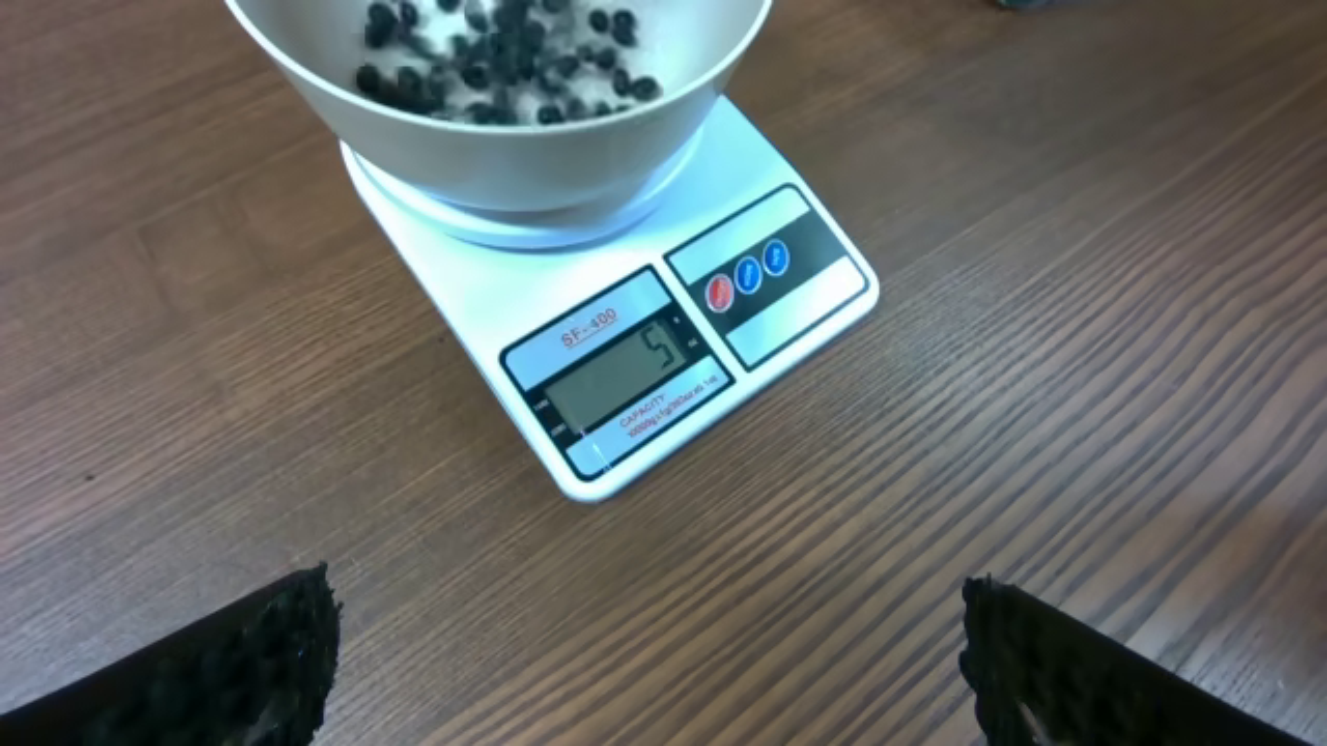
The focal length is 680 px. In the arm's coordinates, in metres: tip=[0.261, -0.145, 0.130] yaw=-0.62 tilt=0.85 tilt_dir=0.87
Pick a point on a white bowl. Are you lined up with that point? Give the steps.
White bowl: pixel (527, 168)
Going straight down, the gripper lands at: (621, 636)
Offset right in the image ≈ -0.033 m
Offset up in the image ≈ 0.119 m
Image right, in the arm's axes = (cos(yaw), sin(yaw)) = (cos(-0.62), sin(-0.62)) = (0.814, -0.581)
Image up, in the arm's axes = (-sin(yaw), cos(yaw)) = (0.581, 0.814)
Move = offset right × image right + offset up × image up = -0.033 × (0.814, -0.581) + 0.119 × (0.581, 0.814) = (0.042, 0.116) m
Target = tip + move = (0.261, -0.145) + (0.042, 0.116) = (0.303, -0.029) m
Length of the move = √(0.042² + 0.116²) = 0.123 m
Lined up (within 0.02 m)? 0.123 ≥ 0.02, so no
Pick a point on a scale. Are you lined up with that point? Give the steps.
Scale: pixel (633, 307)
Going straight down, the gripper lands at: (621, 636)
Offset right in the image ≈ 0.000 m
Offset up in the image ≈ 0.112 m
Image right, in the arm's axes = (cos(yaw), sin(yaw)) = (cos(-0.62), sin(-0.62)) = (0.814, -0.581)
Image up, in the arm's axes = (-sin(yaw), cos(yaw)) = (0.581, 0.814)
Move = offset right × image right + offset up × image up = 0.000 × (0.814, -0.581) + 0.112 × (0.581, 0.814) = (0.065, 0.091) m
Target = tip + move = (0.261, -0.145) + (0.065, 0.091) = (0.326, -0.054) m
Length of the move = √(0.065² + 0.091²) = 0.112 m
Lined up (within 0.02 m)? 0.112 ≥ 0.02, so no
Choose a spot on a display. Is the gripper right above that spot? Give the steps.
Display: pixel (610, 382)
Going straight down, the gripper lands at: (621, 636)
Offset right in the image ≈ -0.007 m
Offset up in the image ≈ 0.084 m
Image right, in the arm's axes = (cos(yaw), sin(yaw)) = (cos(-0.62), sin(-0.62)) = (0.814, -0.581)
Image up, in the arm's axes = (-sin(yaw), cos(yaw)) = (0.581, 0.814)
Move = offset right × image right + offset up × image up = -0.007 × (0.814, -0.581) + 0.084 × (0.581, 0.814) = (0.043, 0.072) m
Target = tip + move = (0.261, -0.145) + (0.043, 0.072) = (0.304, -0.073) m
Length of the move = √(0.043² + 0.072²) = 0.084 m
Lined up (within 0.02 m)? 0.084 ≥ 0.02, so no
